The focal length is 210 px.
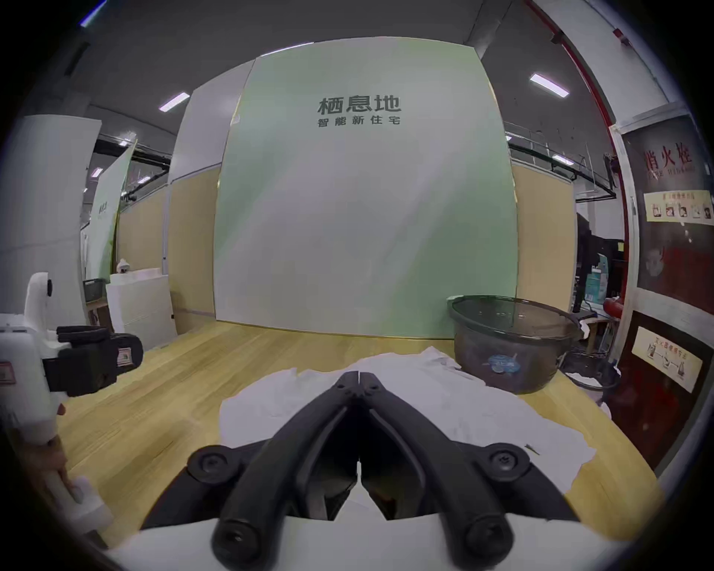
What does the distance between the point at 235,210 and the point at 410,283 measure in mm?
685

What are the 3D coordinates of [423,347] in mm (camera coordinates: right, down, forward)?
(200, 187, 605)

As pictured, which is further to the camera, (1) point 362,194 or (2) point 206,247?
(2) point 206,247

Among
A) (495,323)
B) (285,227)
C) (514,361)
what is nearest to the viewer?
(514,361)

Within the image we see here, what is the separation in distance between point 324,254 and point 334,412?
619mm

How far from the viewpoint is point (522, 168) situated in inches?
22.36

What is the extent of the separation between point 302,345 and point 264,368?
160 mm

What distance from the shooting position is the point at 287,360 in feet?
1.683

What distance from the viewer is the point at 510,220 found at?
583 mm

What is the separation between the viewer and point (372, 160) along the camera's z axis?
61.8 centimetres

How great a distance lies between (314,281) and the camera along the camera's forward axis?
68.1 centimetres

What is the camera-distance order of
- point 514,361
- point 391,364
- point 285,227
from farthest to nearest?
point 285,227
point 391,364
point 514,361

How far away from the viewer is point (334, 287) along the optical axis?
0.676m

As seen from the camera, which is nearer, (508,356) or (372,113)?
(508,356)

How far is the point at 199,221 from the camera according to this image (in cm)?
72.3

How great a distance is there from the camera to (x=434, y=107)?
566 millimetres

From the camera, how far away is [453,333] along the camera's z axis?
647 mm

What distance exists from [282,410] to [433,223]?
24.90 inches

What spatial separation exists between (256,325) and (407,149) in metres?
0.820

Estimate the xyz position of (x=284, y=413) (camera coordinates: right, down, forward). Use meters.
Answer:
(-0.124, 0.216, 0.304)

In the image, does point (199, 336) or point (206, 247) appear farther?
point (206, 247)

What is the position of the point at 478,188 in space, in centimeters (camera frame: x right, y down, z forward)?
(40.7, -32.7, 58.7)

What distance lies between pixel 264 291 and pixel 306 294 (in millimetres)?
162
